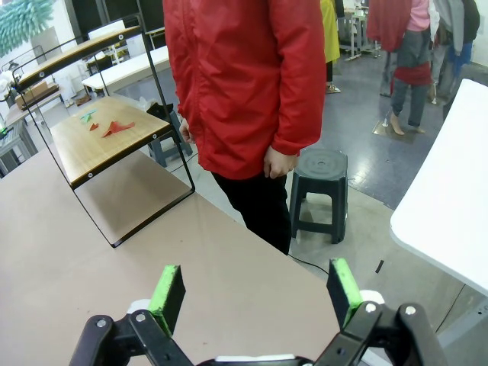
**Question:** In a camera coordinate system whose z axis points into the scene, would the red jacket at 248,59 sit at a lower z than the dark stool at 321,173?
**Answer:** Yes

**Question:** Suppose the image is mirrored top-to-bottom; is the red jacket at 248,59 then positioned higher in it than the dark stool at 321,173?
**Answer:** No

